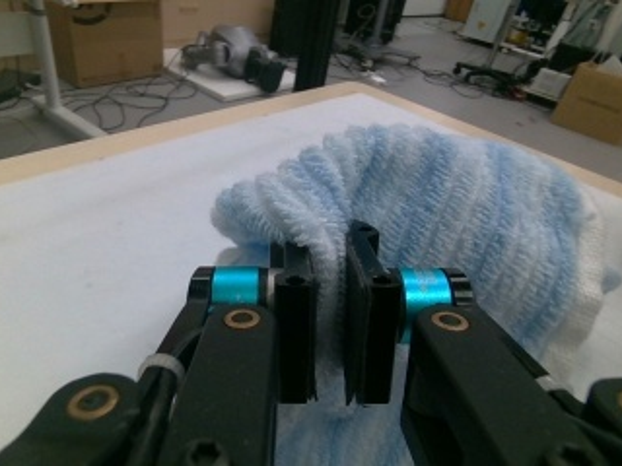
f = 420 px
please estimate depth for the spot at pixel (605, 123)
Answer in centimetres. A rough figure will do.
The depth is 264 centimetres.

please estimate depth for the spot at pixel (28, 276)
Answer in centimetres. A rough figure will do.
The depth is 23 centimetres.

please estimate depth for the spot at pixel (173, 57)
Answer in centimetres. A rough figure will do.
The depth is 246 centimetres.

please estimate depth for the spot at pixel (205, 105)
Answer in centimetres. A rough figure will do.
The depth is 208 centimetres.

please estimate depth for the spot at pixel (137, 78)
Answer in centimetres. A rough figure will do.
The depth is 222 centimetres.

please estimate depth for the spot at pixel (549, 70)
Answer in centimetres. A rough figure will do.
The depth is 303 centimetres.

